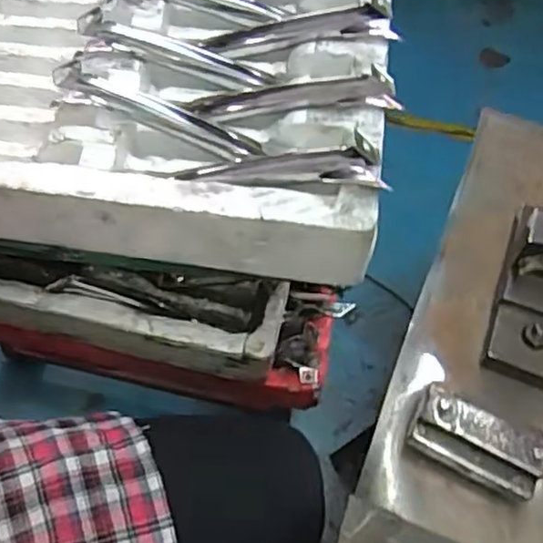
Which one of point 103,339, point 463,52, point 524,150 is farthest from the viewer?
point 463,52

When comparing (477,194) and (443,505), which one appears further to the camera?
(477,194)

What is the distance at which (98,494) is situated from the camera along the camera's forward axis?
483 millimetres

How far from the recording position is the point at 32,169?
42.3 centimetres

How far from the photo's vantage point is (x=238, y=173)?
16.62 inches

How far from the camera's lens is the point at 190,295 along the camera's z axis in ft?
2.16

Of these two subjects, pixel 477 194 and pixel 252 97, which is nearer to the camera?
pixel 252 97

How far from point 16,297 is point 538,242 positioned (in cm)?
45.1

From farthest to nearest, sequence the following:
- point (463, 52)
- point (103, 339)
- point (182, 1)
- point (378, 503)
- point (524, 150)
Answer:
point (463, 52), point (103, 339), point (524, 150), point (182, 1), point (378, 503)

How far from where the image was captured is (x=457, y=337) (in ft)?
1.59

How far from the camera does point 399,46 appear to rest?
1583 millimetres

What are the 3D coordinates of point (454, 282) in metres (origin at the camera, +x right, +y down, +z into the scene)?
(0.136, 0.005, 0.517)

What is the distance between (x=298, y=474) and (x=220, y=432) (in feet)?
0.24

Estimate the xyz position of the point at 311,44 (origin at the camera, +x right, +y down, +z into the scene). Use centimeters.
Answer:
(3.0, -17.2, 47.3)

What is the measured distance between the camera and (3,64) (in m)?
0.51

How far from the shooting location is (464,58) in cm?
161.5

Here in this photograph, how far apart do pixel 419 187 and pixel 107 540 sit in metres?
1.11

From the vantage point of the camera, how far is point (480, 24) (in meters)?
1.64

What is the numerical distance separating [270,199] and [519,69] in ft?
4.78

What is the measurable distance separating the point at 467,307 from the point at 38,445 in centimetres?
33.1

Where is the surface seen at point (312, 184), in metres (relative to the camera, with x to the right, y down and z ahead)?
(0.025, -0.057, 0.414)

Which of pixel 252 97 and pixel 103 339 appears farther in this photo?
pixel 103 339

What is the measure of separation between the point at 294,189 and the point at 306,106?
2.73 inches
